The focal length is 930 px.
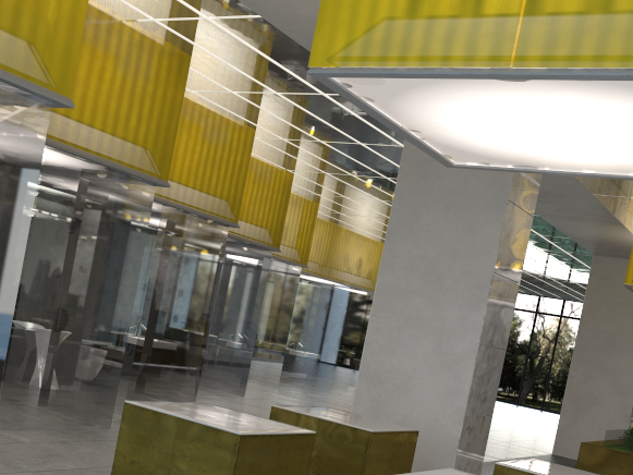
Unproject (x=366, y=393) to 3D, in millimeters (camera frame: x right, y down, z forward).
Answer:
(708, 2306, 14044)

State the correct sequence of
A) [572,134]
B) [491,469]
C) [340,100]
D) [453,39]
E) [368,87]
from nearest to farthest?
[453,39]
[368,87]
[572,134]
[340,100]
[491,469]

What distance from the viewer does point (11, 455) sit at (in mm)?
10292

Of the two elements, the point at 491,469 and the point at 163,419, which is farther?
the point at 491,469

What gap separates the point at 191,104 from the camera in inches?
685

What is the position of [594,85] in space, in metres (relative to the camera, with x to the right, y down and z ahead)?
(1.82, -1.00, 7.01)

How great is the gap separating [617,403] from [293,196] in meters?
10.1

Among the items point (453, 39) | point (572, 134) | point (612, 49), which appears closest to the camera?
point (612, 49)

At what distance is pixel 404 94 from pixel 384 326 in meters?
6.65

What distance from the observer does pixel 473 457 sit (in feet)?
46.2

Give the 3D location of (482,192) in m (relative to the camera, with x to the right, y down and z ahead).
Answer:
(2.21, -0.59, 13.86)

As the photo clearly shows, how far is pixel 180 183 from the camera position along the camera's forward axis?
17.4m

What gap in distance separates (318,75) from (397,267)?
6.86 m

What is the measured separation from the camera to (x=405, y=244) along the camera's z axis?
14.2 meters

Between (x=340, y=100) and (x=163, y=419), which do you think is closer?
(x=163, y=419)

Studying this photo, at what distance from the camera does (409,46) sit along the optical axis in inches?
287

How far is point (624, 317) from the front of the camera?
2622 cm

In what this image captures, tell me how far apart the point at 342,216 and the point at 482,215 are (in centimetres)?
1827

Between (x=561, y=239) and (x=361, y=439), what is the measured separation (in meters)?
19.2

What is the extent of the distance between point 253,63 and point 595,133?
7.14 meters

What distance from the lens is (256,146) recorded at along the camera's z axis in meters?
21.5

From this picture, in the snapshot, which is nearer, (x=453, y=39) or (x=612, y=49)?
(x=612, y=49)

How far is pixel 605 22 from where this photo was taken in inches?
265
